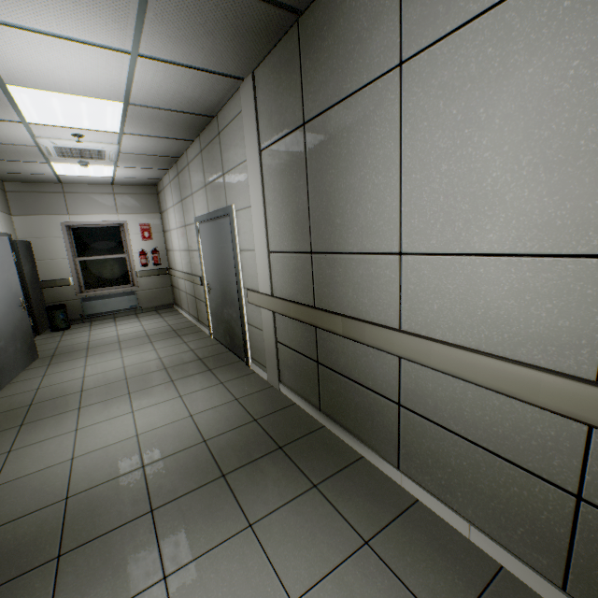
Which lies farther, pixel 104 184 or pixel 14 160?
pixel 104 184

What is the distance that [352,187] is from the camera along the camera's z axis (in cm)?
203

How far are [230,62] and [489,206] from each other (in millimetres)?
2571

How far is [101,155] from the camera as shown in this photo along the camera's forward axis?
4820 mm

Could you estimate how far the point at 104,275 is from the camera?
7.66 metres

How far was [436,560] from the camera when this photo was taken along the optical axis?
63.2 inches

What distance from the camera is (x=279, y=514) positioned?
1934 millimetres

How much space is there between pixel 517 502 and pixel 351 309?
1.38m

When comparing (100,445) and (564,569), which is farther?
(100,445)

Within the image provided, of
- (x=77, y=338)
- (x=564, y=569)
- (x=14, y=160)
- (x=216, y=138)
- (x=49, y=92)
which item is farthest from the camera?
(x=77, y=338)

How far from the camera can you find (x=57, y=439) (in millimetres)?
2865

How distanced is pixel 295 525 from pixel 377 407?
3.00 ft

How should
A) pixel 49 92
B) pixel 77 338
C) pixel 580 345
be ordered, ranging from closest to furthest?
pixel 580 345, pixel 49 92, pixel 77 338

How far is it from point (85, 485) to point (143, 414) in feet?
3.07

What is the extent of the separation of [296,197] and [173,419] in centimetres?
251

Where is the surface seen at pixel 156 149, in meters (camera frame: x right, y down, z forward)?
(-2.32, -2.44, 4.86)

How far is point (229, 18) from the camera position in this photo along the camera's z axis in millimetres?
2119

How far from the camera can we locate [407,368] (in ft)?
6.21

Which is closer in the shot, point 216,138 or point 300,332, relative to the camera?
point 300,332

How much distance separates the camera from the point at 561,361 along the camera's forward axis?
122 centimetres

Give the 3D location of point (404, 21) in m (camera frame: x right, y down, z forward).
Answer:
(0.54, -1.43, 1.54)

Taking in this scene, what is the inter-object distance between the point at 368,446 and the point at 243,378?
1976mm

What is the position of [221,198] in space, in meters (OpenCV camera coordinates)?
(-1.05, -1.37, 4.07)
